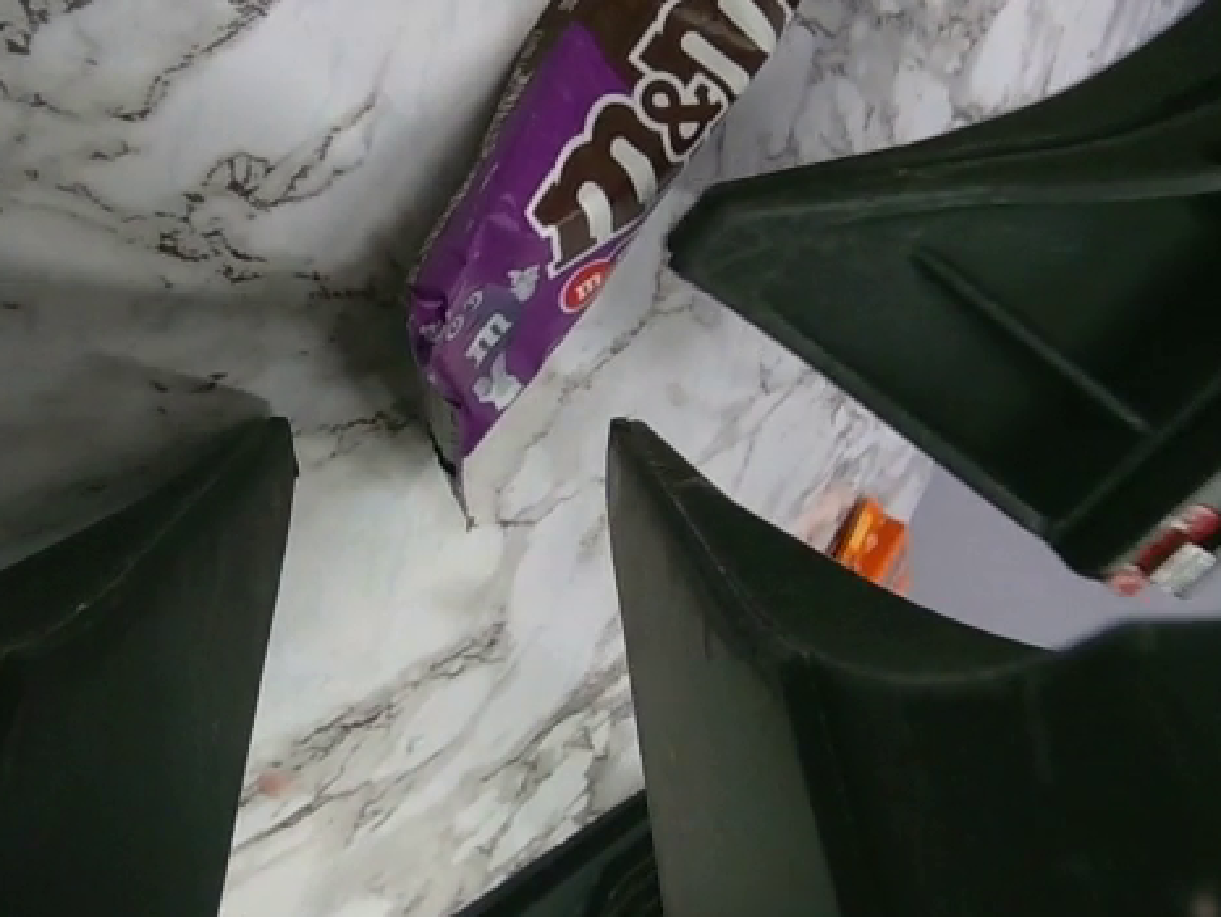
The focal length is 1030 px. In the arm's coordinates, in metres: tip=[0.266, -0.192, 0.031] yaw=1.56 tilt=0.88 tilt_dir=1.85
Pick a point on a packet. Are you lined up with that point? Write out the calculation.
Packet: pixel (669, 17)
Where the gripper would land if lowered vertically: (345, 385)
Offset right in the picture ~ 0.061 m
Offset up in the picture ~ 0.045 m
Picture right, in the arm's axes = (cos(yaw), sin(yaw)) = (cos(1.56), sin(1.56)) = (0.011, 1.000)
Picture up, in the arm's axes = (-sin(yaw), cos(yaw)) = (-1.000, 0.011)
Move = offset right * picture right + offset up * picture up = 0.061 * (0.011, 1.000) + 0.045 * (-1.000, 0.011) = (-0.044, 0.061) m
Target = tip + move = (0.266, -0.192) + (-0.044, 0.061) = (0.222, -0.131) m
Distance to move = sqrt((-0.044)**2 + 0.061**2) = 0.075 m
Lined up (within 0.02 m)? 0.075 >= 0.02, so no
